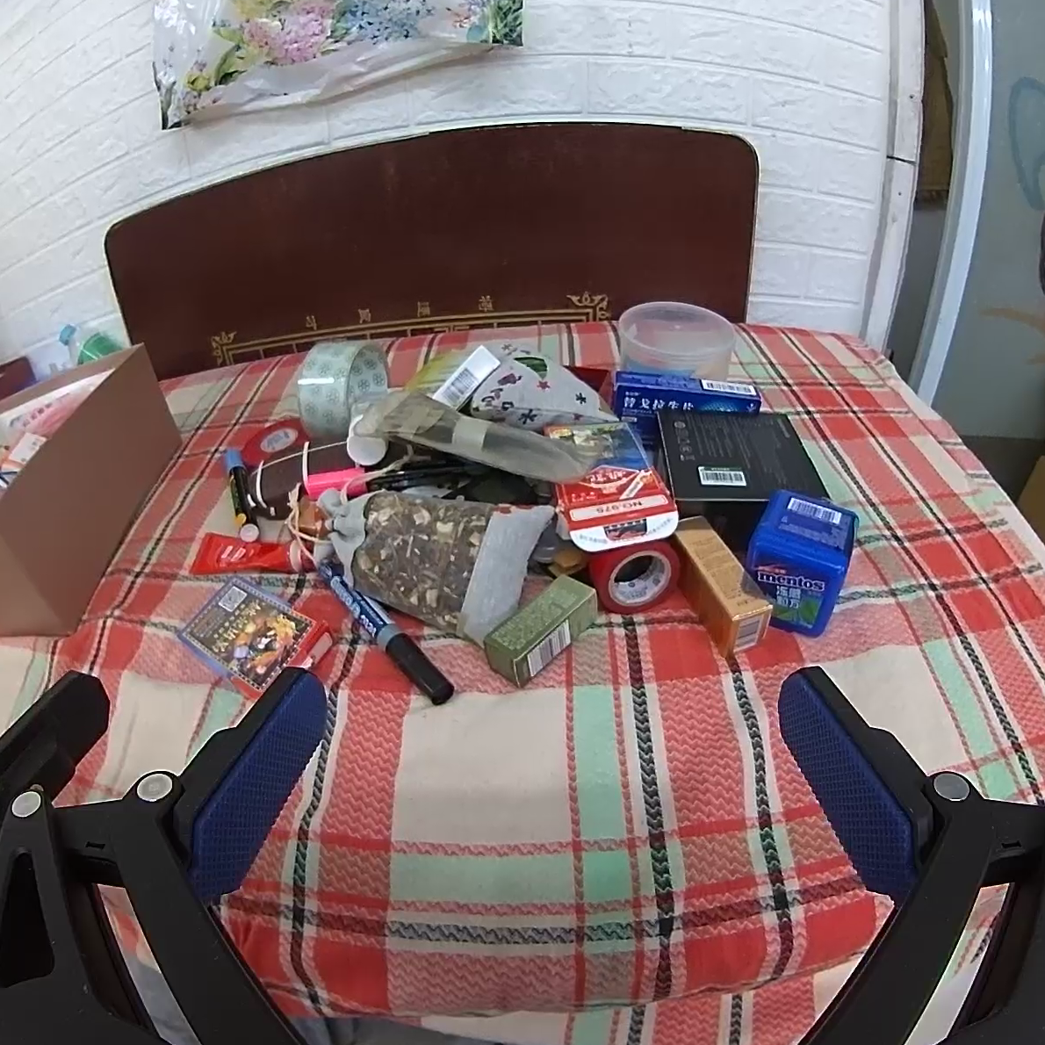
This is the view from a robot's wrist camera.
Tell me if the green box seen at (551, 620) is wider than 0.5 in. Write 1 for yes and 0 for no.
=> 1
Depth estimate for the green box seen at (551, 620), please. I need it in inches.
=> 10.3 in
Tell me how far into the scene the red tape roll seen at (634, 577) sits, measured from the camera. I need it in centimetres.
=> 29.8 cm
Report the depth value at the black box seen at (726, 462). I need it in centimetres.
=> 32.8 cm
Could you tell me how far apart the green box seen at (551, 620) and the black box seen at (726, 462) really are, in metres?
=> 0.154 m
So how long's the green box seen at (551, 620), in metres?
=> 0.064 m
